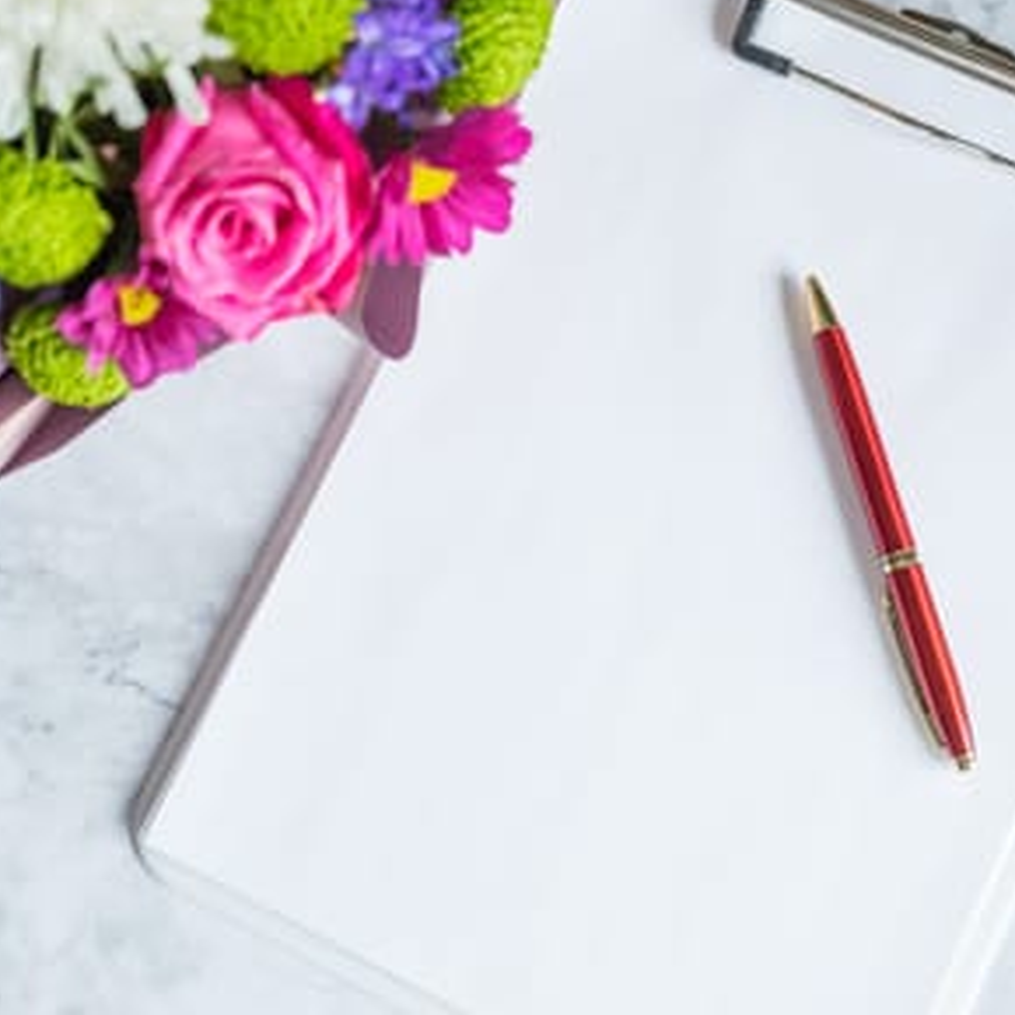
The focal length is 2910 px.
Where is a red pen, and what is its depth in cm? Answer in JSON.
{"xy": [890, 540], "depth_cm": 79.5}
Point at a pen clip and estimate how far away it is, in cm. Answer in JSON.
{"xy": [911, 670], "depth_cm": 79.6}
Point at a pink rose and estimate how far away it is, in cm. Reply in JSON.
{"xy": [257, 204], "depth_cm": 63.0}
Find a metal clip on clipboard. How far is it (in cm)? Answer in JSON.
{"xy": [960, 61], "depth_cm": 80.8}
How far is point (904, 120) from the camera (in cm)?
81.1
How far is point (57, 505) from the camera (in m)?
0.839
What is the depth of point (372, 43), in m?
0.650
